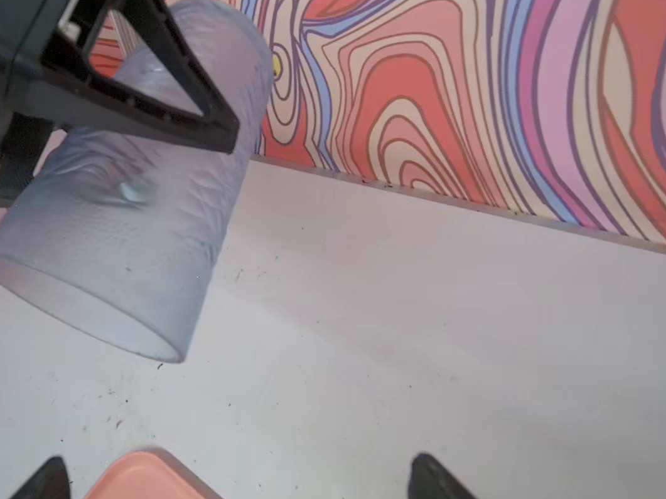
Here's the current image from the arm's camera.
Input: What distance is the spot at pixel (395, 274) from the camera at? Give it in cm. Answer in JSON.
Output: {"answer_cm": 49.4}
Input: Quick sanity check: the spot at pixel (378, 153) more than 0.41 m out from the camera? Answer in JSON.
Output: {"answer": true}
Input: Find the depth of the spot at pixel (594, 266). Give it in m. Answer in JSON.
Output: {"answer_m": 0.495}
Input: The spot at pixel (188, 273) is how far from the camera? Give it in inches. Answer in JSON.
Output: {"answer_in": 5.7}
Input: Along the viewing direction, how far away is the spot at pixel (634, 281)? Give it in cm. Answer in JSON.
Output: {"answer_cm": 48.1}
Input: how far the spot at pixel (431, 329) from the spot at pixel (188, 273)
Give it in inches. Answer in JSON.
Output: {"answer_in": 13.2}
